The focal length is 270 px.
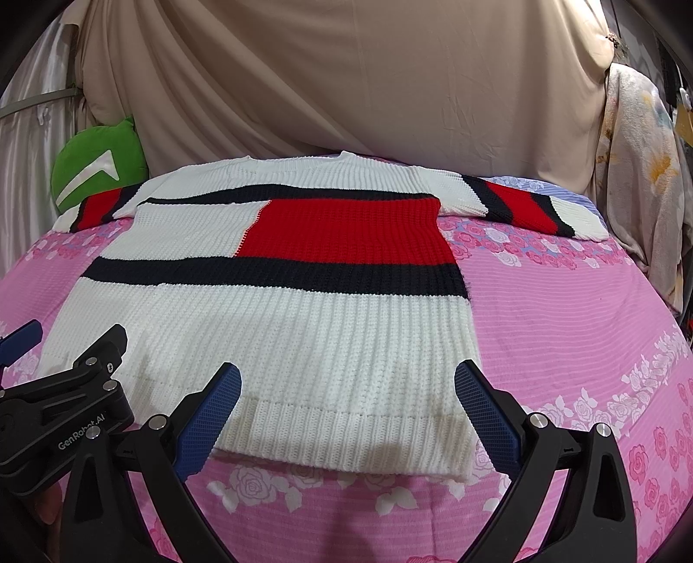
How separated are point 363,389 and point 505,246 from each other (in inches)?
11.94

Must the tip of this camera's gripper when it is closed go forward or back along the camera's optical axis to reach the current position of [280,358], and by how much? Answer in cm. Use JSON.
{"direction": "forward", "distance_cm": 4.9}

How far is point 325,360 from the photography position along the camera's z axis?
17.9cm

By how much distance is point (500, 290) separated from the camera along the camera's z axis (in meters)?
0.257

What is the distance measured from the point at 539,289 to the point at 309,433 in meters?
0.294

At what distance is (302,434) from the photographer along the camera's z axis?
0.140 m

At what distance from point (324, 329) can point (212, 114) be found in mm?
654

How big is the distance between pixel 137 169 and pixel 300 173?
54.9cm

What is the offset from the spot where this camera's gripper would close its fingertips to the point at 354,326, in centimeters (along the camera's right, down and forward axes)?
(0.4, -0.6, 7.4)

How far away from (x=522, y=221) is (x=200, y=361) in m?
0.510

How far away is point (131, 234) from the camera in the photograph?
29.4cm

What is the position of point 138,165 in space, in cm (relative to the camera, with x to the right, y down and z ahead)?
(-61.4, -35.4, 53.8)

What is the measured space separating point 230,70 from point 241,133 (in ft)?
0.590

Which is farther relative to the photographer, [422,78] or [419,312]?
[422,78]

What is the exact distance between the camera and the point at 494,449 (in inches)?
2.65

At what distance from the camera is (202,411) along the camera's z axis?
0.072 meters

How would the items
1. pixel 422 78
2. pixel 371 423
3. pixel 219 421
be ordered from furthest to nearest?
pixel 422 78 > pixel 371 423 > pixel 219 421

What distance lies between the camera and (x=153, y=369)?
0.157 meters

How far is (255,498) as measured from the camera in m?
0.110

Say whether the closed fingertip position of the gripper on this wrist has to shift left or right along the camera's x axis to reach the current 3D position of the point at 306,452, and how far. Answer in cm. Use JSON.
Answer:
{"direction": "left", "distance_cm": 2.5}

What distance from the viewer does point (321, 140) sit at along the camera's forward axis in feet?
1.890

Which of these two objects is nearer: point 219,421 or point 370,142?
point 219,421

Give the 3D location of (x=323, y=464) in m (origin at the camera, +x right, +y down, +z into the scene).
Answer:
(-0.014, 0.102, 0.128)

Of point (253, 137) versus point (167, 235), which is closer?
point (167, 235)

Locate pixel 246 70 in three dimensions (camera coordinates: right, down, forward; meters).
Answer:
(-0.237, -0.501, 0.433)

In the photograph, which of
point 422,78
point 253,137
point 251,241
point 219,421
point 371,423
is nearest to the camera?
point 219,421

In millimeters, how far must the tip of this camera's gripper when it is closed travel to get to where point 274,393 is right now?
66
